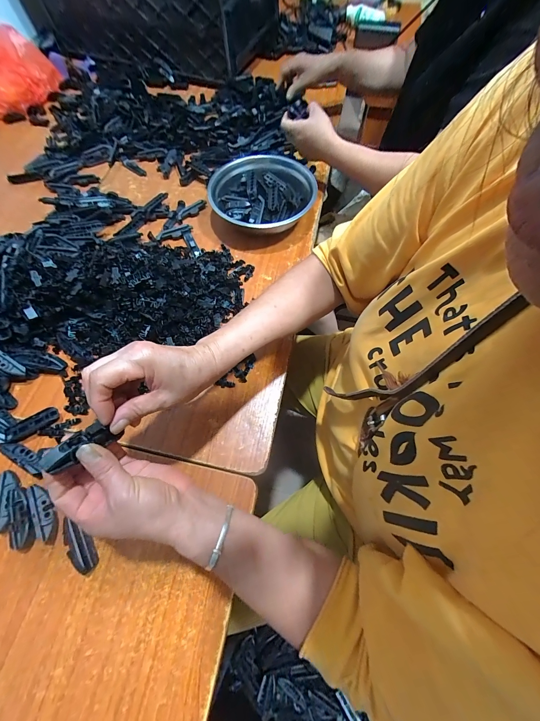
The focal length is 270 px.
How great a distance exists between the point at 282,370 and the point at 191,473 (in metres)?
0.195

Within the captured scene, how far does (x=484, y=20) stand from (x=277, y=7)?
894 millimetres

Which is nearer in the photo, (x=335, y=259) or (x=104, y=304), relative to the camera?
(x=335, y=259)

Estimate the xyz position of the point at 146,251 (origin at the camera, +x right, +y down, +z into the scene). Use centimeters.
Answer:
(-23.5, -20.8, 52.0)

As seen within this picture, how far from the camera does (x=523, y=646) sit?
0.125 m

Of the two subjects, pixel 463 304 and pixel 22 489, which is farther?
pixel 22 489

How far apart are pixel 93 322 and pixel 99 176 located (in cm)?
42.2

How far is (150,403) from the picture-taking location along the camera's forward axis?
27.0 centimetres

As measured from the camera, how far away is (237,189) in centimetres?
56.0

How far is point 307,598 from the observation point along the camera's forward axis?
0.247 meters

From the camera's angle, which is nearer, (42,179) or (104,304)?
(104,304)

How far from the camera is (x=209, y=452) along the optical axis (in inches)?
14.91

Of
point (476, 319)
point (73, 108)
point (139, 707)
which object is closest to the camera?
point (476, 319)

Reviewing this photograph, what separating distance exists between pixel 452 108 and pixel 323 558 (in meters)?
0.664

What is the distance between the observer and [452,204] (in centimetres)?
20.9

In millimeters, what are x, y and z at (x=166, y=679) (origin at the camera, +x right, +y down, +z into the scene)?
(-111, 339, 291)

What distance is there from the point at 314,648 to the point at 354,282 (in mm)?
361

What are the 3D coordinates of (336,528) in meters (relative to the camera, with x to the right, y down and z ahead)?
(0.101, 0.256, 0.417)

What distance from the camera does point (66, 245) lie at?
1.633ft

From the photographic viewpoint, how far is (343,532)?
1.347 ft

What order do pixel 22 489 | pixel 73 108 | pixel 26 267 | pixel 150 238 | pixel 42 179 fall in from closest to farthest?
pixel 22 489
pixel 26 267
pixel 150 238
pixel 42 179
pixel 73 108

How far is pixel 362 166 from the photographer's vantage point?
559mm

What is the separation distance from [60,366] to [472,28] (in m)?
0.811
